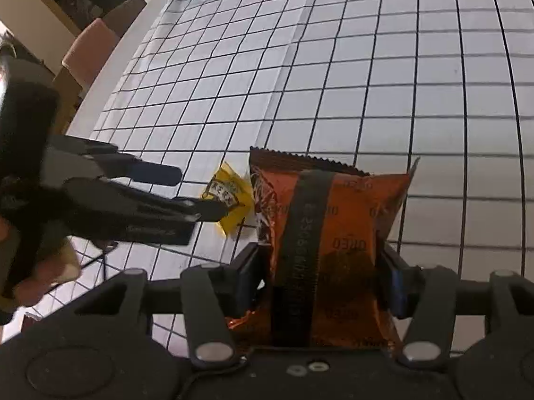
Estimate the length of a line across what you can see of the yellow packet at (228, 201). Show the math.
Physical size ≈ 4.3 cm
Edges: (208, 183), (245, 216)
Apparent size = √((245 − 208)² + (216 − 183)²) = 50 px
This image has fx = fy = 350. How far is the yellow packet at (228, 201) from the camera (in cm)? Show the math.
Distance from the camera = focal length × physical size ÷ apparent size = 350 × 4.3 ÷ 50 = 30.1 cm
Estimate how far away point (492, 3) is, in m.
0.337
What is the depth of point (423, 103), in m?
0.306
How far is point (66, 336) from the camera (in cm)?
5.0
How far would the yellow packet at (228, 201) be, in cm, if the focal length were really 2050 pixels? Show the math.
Distance from the camera = focal length × physical size ÷ apparent size = 2050 × 4.3 ÷ 50 = 176.3 cm
